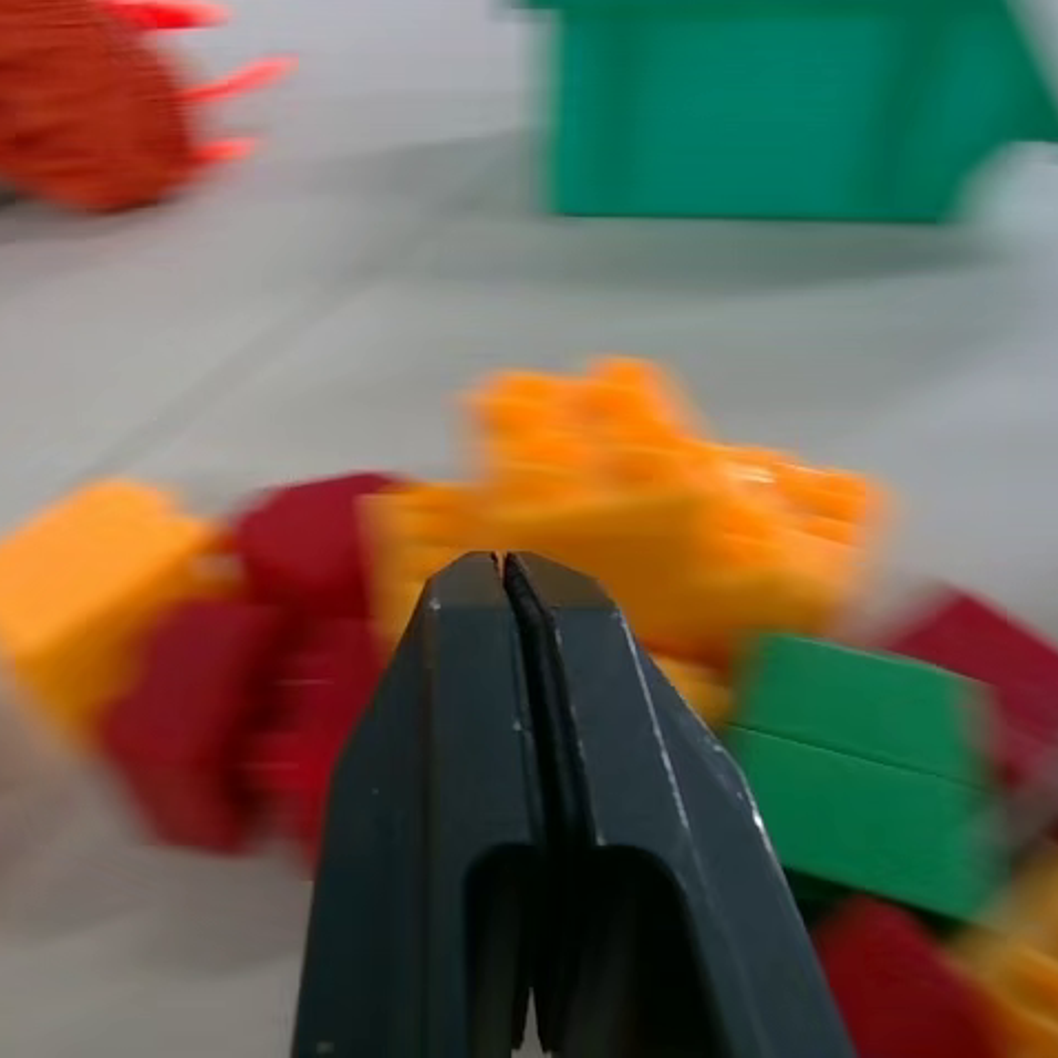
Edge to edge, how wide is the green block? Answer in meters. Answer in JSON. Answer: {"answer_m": 0.037}
